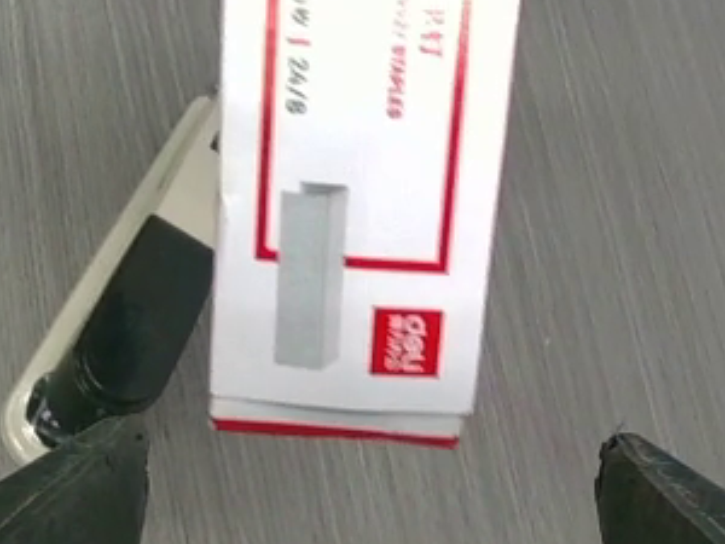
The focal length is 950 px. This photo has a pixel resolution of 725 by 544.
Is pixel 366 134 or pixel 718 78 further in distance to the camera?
pixel 718 78

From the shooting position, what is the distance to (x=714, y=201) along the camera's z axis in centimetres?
50.7

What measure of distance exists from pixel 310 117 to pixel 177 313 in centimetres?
15.6

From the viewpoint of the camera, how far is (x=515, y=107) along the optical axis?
0.46 m

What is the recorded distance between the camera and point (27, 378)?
11.81 inches

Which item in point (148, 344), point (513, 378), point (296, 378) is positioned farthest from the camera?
point (513, 378)

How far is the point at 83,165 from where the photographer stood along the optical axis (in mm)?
339

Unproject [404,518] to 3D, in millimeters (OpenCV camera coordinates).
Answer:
(16, 93, 353)

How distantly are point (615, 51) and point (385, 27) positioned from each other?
1.355ft

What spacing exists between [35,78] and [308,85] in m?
0.25

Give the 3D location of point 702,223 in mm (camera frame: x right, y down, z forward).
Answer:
(179, -25, 497)

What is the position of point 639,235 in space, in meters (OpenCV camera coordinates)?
(0.137, -0.018, 0.469)

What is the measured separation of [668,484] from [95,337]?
178 millimetres

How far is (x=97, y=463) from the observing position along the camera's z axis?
0.13m

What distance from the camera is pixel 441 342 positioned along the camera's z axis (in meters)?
0.13

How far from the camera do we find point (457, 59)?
0.410 feet

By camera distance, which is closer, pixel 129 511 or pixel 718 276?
pixel 129 511

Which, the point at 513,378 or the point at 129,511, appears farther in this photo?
the point at 513,378

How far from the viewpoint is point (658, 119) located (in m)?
0.51

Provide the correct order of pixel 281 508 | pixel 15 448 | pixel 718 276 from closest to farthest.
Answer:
pixel 15 448, pixel 281 508, pixel 718 276

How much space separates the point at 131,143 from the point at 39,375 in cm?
9.6

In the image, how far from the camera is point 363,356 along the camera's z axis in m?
0.13

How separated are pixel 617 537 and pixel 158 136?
265mm
